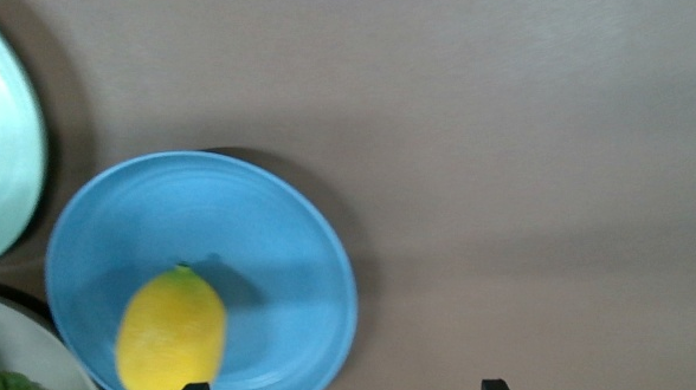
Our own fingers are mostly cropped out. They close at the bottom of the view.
**Figure out the three-component gripper-frame offset to the mint-green plate @ 21,136. In mm, please.**
left by 196 mm, then up by 97 mm, then forward by 115 mm

**Give the sideways, vertical and forward/back distances from the fingertips to the blue plate @ 211,212. In mm, please.**
left by 93 mm, then up by 50 mm, then forward by 133 mm

**Give me the depth of the lemon. In mm, please.**
260 mm

